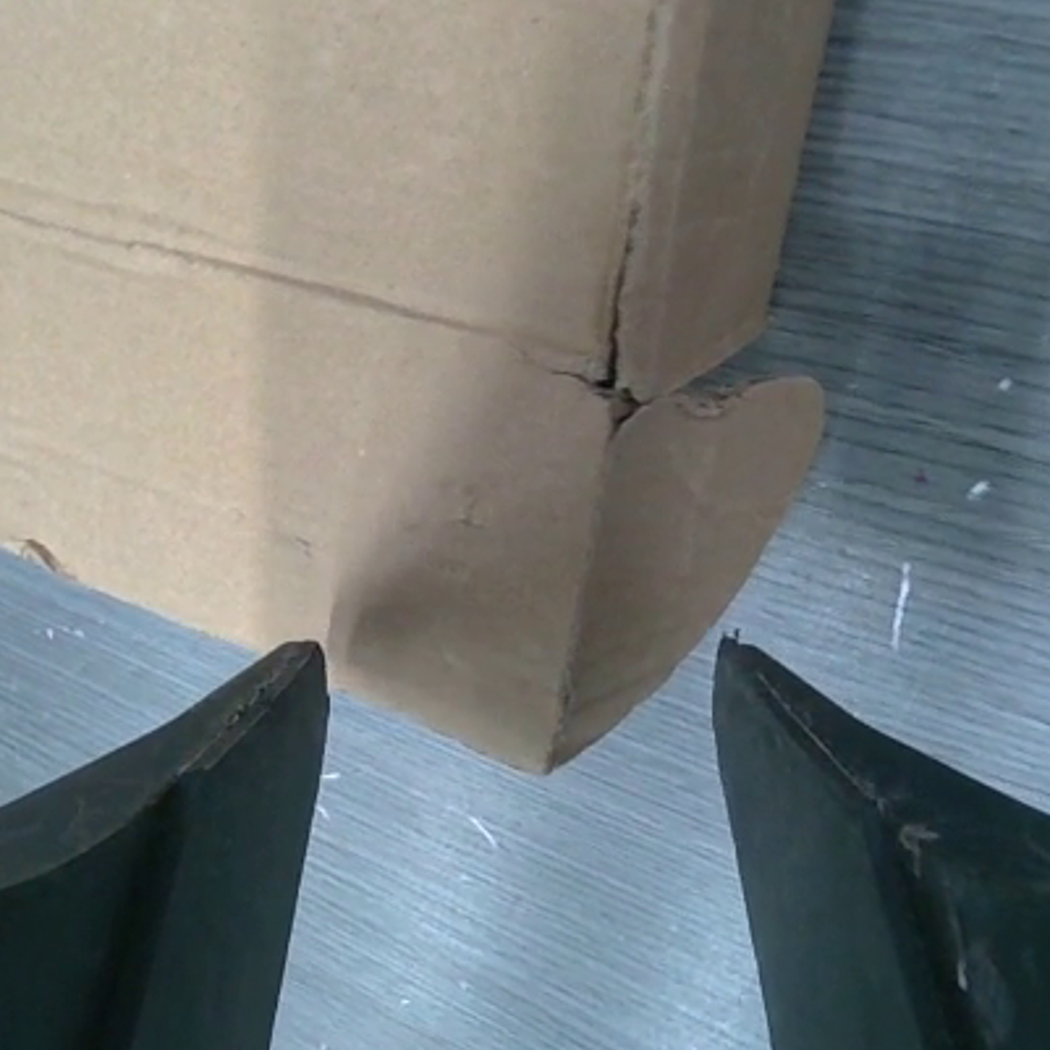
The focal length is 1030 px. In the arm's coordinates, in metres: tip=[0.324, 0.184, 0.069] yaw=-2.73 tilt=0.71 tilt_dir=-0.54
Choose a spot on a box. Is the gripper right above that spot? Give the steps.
Box: at (268, 263)
Spot straight below the gripper: (510, 658)
Error right in the picture: about -0.032 m
Error up in the picture: about 0.056 m
Picture right, in the arm's axes = (cos(yaw), sin(yaw)) = (cos(-2.73), sin(-2.73)) = (-0.916, -0.400)
Picture up, in the arm's axes = (-sin(yaw), cos(yaw)) = (0.400, -0.916)
Move = error right * picture right + error up * picture up = -0.032 * (-0.916, -0.400) + 0.056 * (0.400, -0.916) = (0.052, -0.038) m
Target = tip + move = (0.324, 0.184) + (0.052, -0.038) = (0.376, 0.146) m
Length of the move = sqrt(0.052^2 + (-0.038)^2) = 0.064 m
Lined up (within 0.02 m)? 0.064 >= 0.02, so no
